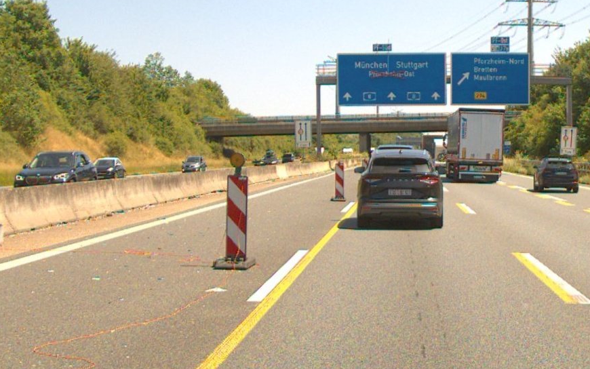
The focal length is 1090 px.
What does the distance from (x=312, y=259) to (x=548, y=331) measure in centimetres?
695

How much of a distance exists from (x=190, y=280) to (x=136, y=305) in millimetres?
2164

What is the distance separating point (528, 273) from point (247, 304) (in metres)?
4.53

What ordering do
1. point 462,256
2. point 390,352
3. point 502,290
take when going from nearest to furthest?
1. point 390,352
2. point 502,290
3. point 462,256

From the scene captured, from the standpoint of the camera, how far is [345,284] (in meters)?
12.9

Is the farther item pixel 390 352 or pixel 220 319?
pixel 220 319

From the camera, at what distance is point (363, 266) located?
1497 cm

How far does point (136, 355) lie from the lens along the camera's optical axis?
8.54 meters

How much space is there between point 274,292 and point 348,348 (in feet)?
11.8

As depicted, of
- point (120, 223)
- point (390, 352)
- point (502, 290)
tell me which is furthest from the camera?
point (120, 223)

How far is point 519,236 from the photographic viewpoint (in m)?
20.3

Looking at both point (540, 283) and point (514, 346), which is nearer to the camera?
point (514, 346)

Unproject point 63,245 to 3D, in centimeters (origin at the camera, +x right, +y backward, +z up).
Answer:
(-370, -1830, -92)

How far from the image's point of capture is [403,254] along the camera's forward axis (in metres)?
16.7

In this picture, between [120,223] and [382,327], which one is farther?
[120,223]

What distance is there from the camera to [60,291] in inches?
491

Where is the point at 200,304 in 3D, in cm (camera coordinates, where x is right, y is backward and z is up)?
(-93, -1115, -114)

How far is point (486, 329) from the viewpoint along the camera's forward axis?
30.9 ft

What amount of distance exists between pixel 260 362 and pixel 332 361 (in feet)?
1.75

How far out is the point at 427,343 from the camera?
8803 mm

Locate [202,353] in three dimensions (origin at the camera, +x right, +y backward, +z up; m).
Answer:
(-0.70, -8.55, -1.23)

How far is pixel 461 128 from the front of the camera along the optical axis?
60.1m

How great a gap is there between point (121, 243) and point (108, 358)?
10.3 metres
